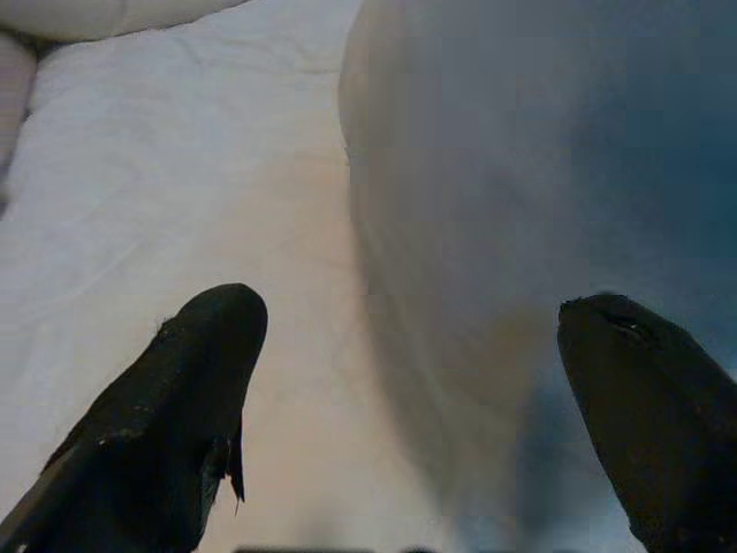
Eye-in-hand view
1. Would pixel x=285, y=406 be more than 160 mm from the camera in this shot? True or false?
True.
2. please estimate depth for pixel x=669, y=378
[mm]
69 mm.
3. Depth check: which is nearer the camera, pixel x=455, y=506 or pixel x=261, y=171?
Pixel x=455, y=506.
